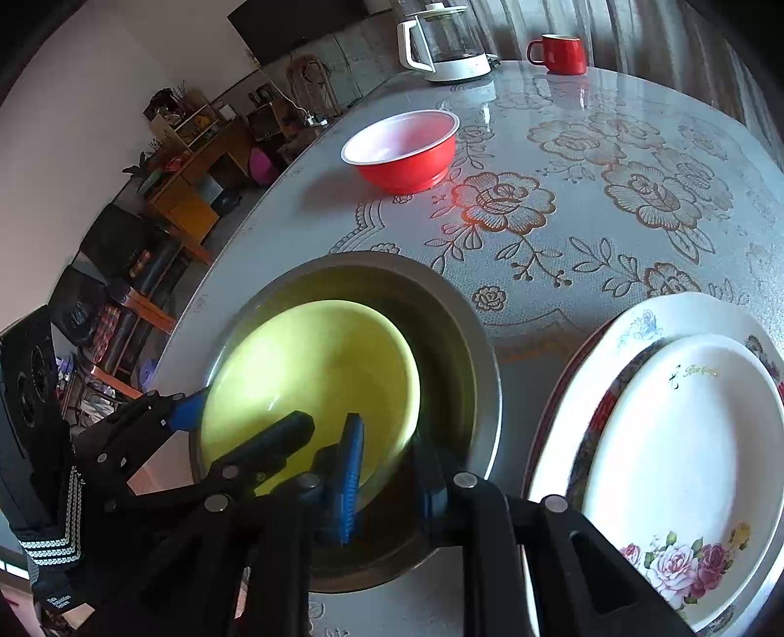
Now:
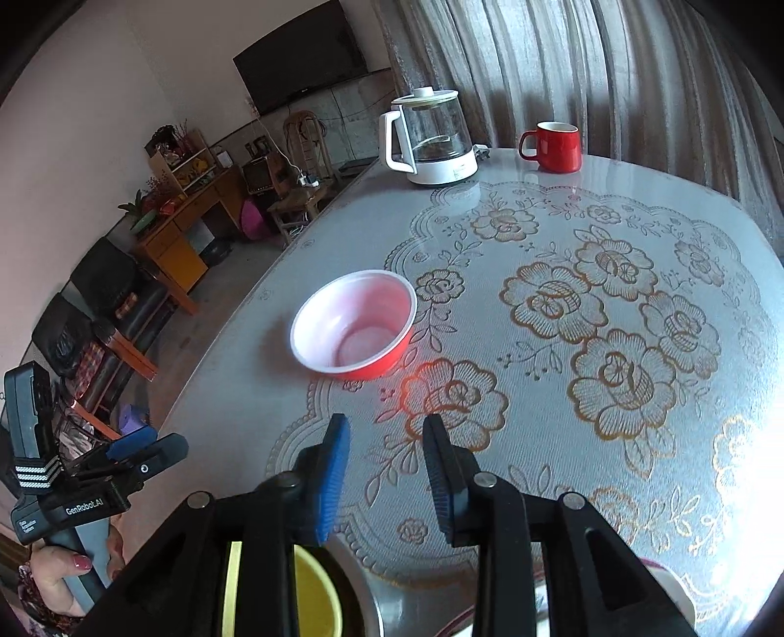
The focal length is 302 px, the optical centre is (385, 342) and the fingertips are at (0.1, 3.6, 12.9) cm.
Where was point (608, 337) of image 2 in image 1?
[629, 165]
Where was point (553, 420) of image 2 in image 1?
[598, 208]
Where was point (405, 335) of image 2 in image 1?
[453, 134]
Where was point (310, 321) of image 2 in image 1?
[358, 150]
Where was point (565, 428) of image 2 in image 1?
[610, 215]
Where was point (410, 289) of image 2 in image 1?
[450, 114]
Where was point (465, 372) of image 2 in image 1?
[509, 178]
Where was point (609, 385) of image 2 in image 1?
[640, 192]
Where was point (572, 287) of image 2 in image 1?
[589, 135]
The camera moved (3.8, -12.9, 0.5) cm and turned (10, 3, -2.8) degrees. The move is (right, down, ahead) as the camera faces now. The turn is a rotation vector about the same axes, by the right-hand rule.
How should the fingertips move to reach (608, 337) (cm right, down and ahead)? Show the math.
Match in image 1: (629, 165)
Lens distortion: too large to triangulate
Depth by eye ~ 22.7 cm
Right of the camera ~ 21.0 cm
Down from the camera ~ -0.5 cm
From the fingertips = (right, down, depth) - fingertips = (21.0, -0.5, 22.7) - (0.1, 3.6, 12.9) = (20.9, -4.1, 9.8) cm
Between the fingers? no
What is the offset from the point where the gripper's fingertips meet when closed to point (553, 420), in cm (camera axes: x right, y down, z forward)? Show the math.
Match in image 1: (598, 208)
Lens distortion: too large to triangulate
Depth by eye ~ 20.5 cm
Right of the camera ~ 13.2 cm
Down from the camera ~ 6.1 cm
From the fingertips = (right, down, depth) - fingertips = (13.2, 6.1, 20.5) - (0.1, 3.6, 12.9) = (13.1, 2.5, 7.6) cm
Between the fingers? no
